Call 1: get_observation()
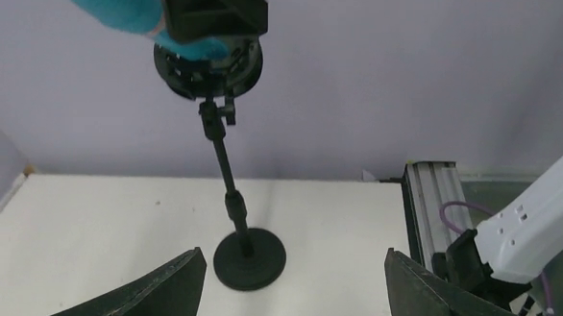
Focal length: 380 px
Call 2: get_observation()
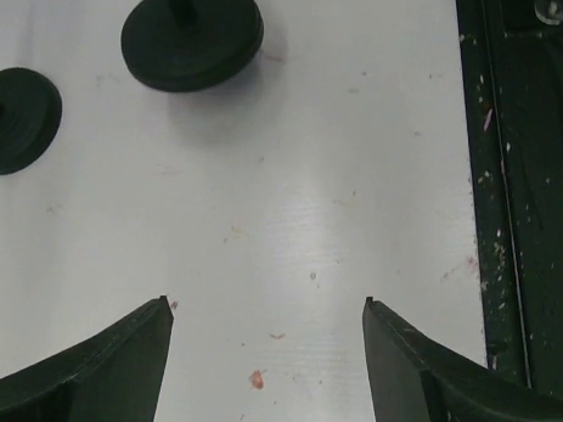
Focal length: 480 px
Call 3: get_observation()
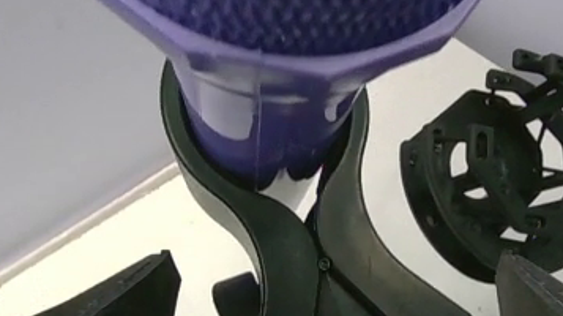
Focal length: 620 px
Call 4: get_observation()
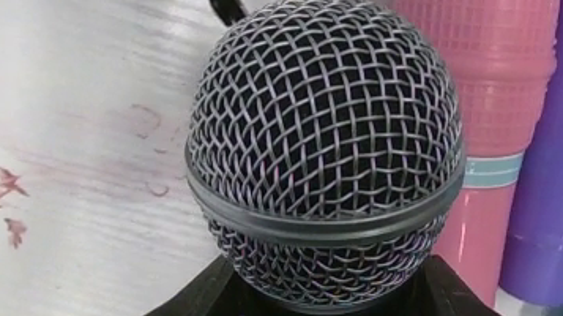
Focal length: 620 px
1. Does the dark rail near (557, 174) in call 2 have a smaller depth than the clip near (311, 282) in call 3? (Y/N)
N.
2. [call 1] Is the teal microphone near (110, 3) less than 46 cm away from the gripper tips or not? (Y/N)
Y.
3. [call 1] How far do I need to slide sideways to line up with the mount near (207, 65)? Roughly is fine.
Left by 9 cm.
